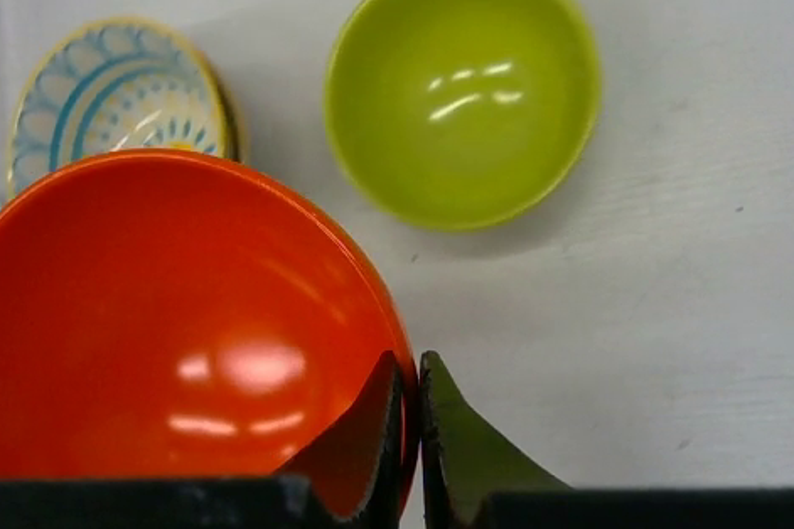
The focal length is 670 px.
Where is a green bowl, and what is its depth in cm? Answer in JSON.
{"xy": [464, 93], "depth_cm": 29.6}
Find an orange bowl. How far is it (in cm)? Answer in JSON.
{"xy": [160, 315], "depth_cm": 17.3}
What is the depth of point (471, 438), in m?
0.095
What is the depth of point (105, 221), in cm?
15.6
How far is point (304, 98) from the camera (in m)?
0.337
